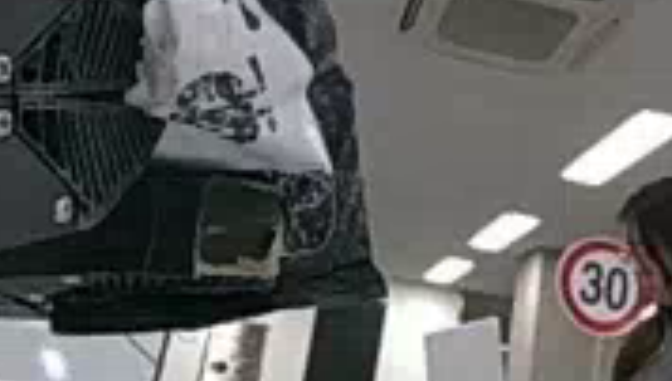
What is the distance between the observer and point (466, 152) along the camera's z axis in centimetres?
503.2

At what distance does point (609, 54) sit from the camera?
360.7 centimetres

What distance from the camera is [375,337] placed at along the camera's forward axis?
25.953 feet

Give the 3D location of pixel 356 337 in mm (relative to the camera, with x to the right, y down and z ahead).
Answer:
(218, 1351, 7876)

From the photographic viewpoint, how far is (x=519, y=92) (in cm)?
413.4

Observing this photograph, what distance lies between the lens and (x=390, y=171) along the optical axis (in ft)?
18.270

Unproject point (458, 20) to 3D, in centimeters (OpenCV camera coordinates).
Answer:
(55.1, -76.0, 357.7)

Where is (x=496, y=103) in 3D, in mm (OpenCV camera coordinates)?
(862, -466, 4310)

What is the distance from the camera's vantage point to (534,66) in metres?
3.834

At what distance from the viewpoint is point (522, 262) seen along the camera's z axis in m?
7.183

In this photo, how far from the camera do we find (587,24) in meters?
3.396

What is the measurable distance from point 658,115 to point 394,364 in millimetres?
4481

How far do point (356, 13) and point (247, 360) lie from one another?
4.660m

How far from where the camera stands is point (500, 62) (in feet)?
12.706
